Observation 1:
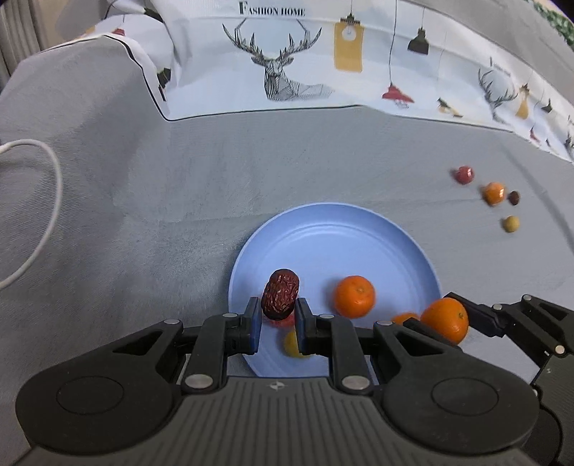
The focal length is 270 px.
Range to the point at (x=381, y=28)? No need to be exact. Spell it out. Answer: thirty-eight centimetres
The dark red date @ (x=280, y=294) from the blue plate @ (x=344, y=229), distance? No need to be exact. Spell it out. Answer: fourteen centimetres
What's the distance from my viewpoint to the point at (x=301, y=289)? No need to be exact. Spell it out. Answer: twenty-three centimetres
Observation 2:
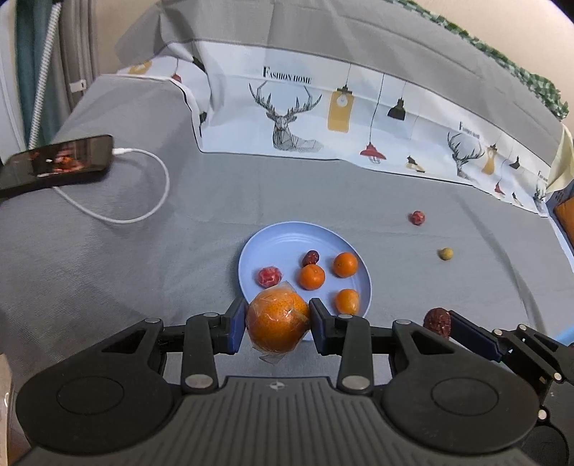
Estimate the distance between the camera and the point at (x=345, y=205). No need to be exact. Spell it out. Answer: fifty-two centimetres
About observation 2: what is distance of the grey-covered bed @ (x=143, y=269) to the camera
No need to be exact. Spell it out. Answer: twenty-nine centimetres
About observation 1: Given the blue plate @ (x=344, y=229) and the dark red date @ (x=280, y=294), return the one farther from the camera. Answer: the blue plate
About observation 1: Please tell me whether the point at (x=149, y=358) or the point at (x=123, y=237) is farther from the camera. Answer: the point at (x=123, y=237)
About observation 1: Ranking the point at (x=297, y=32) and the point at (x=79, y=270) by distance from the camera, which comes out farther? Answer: the point at (x=297, y=32)
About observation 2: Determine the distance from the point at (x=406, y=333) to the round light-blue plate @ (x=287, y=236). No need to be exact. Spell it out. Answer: thirty-four centimetres
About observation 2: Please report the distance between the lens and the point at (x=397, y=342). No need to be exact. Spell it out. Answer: eight centimetres
